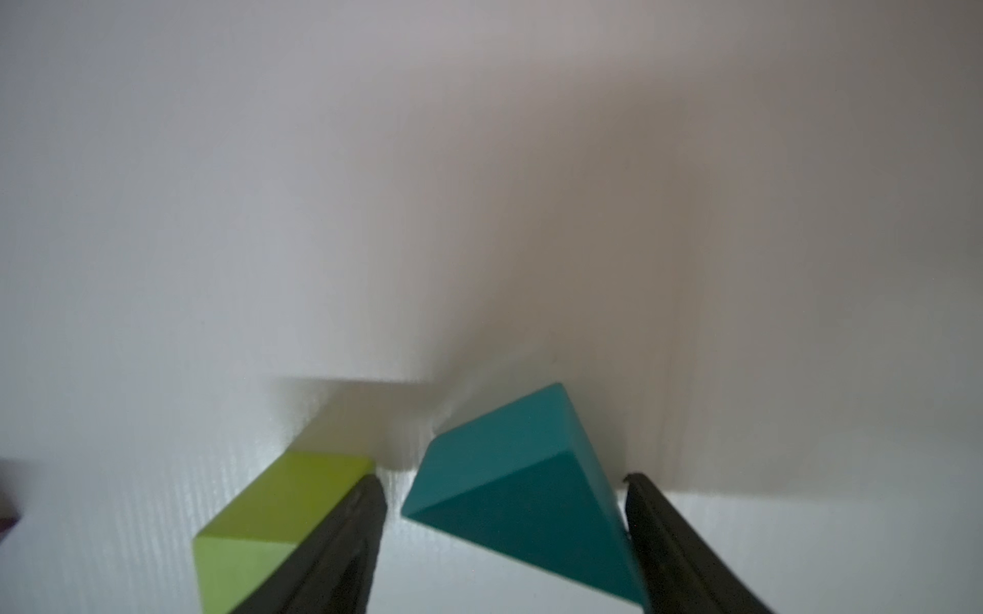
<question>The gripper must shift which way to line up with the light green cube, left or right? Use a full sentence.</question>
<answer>The side of the gripper that the light green cube is on is the left.</answer>
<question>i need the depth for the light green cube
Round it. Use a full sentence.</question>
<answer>The light green cube is at a depth of 9 cm.</answer>
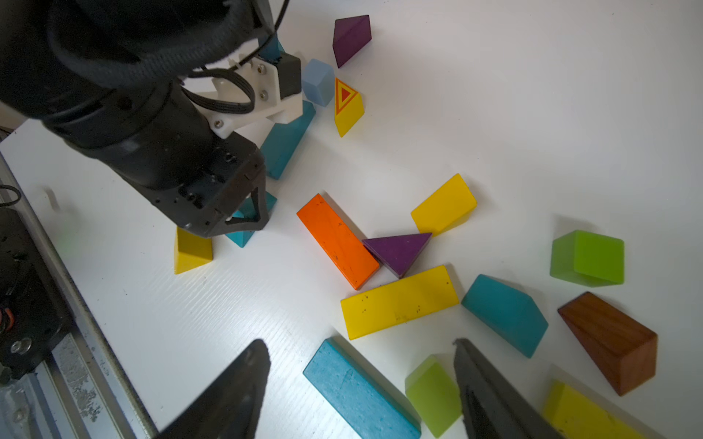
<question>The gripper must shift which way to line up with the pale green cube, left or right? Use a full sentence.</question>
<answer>The side of the gripper that the pale green cube is on is the right.</answer>
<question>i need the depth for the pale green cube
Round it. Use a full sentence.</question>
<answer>The pale green cube is at a depth of 16 cm.</answer>
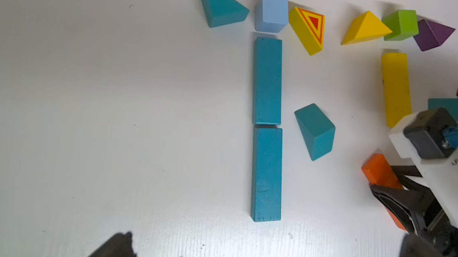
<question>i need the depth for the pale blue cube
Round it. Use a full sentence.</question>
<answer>The pale blue cube is at a depth of 29 cm.</answer>
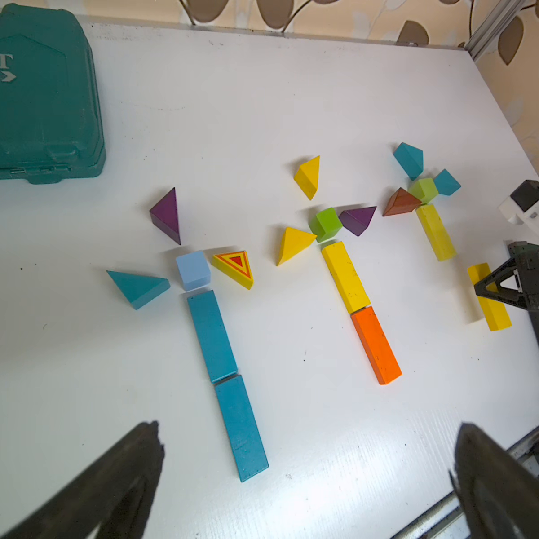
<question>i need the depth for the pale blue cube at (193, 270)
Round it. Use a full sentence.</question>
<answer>The pale blue cube at (193, 270) is at a depth of 32 cm.</answer>
